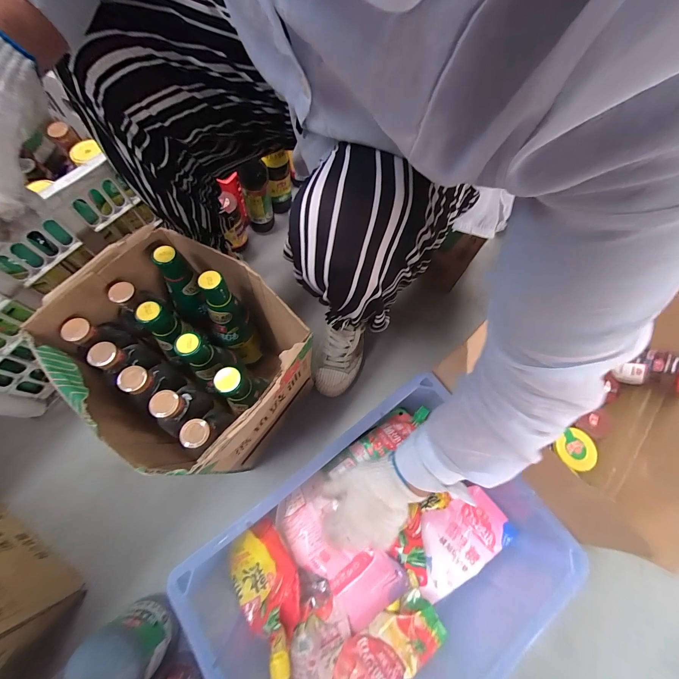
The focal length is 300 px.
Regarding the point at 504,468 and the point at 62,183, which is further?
the point at 62,183

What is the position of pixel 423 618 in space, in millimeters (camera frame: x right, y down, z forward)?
(112, 371, 396)

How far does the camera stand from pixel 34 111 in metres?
0.22

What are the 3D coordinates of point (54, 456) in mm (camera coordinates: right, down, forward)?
(-525, 215, 548)

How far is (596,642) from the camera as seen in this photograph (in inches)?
19.32

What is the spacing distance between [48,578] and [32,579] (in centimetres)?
2.0

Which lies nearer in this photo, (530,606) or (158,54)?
(158,54)

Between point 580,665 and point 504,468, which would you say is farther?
point 580,665

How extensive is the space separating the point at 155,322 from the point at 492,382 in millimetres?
376

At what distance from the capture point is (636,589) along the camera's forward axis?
0.52 metres

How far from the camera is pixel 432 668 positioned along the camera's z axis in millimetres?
384

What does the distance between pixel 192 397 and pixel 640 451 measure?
2.233 feet

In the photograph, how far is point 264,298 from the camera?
0.45 m

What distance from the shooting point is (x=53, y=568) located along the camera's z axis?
1.470 feet

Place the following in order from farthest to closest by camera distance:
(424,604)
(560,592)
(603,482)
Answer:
(603,482), (424,604), (560,592)

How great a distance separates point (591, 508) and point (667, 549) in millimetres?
76

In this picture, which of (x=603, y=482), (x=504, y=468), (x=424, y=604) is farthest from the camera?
(x=603, y=482)

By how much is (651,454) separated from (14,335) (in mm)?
994

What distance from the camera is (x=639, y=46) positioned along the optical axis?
8.6 cm

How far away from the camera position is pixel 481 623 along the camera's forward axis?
0.40m

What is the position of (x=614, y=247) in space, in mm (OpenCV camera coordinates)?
(130, -44, 140)

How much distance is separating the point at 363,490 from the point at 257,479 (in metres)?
0.27

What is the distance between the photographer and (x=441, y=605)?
1.486ft
